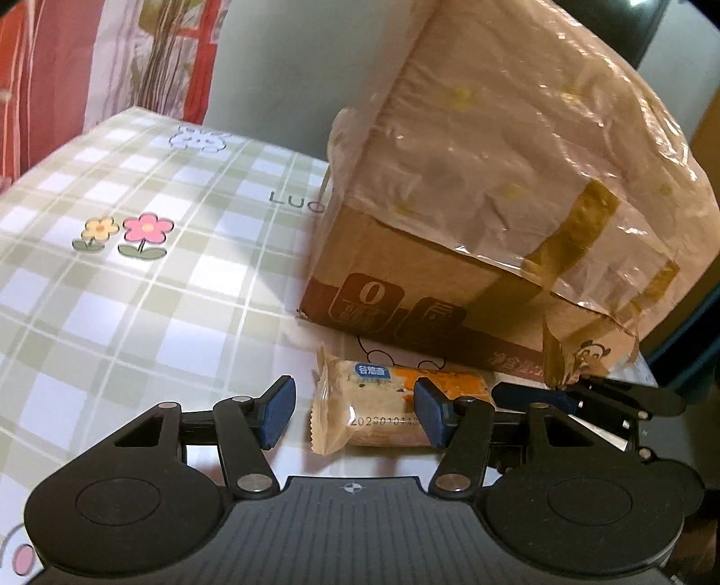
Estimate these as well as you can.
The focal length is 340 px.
Question: What's the distance to point 481,64 from the camera position? Give it in m.
Answer: 0.102

Question: Depth check: which is nearer the camera, point 405,480 or point 406,341?
Answer: point 405,480

Question: Report the depth value at point 476,262. Give it in m.
Answer: 0.173

Question: How far away from the viewer does point 209,271 sit? Give it in m.
Answer: 0.213

Question: Is point 601,272 more than 0.3 m from where the picture was taken? (yes/no)
Answer: No.

Question: How far would I have to move to get from point 601,272 to point 405,480 in a straight line? Give it in m.
Answer: 0.192

Question: If I'm looking through this camera, how far away is point 634,328? Give it in m.
Answer: 0.210

Question: Estimate the true distance between point 209,271 and point 476,262. Give it in m.
Answer: 0.170

